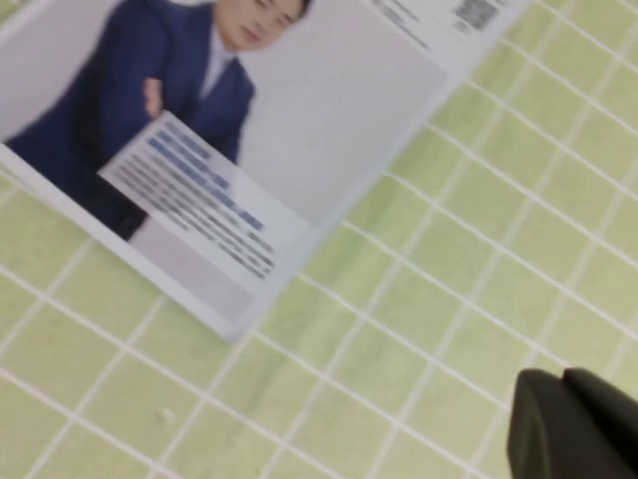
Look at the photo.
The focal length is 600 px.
Query: In the actual world, the spot at pixel column 384, row 296 is how far from the spot at pixel column 131, row 60 in inches?
Result: 7.6
Query: Say the depth of the spot at pixel column 267, row 130. In inches, please.
Result: 13.4
Query: does the camera sit more than 7 inches from the spot at pixel column 131, row 60
Result: yes
Query: Does the spot at pixel column 66, row 362 sit beyond the 7.9 inches mark from the camera?
Result: yes
Query: Quick one: depth of the spot at pixel column 25, row 385 in inches?
Result: 11.5
Query: From where this photo was taken, how far away is the spot at pixel column 384, row 296 in inches?
Result: 13.2
Query: From where this photo was taken, how far away is the spot at pixel column 130, row 90 in inches?
Result: 13.0
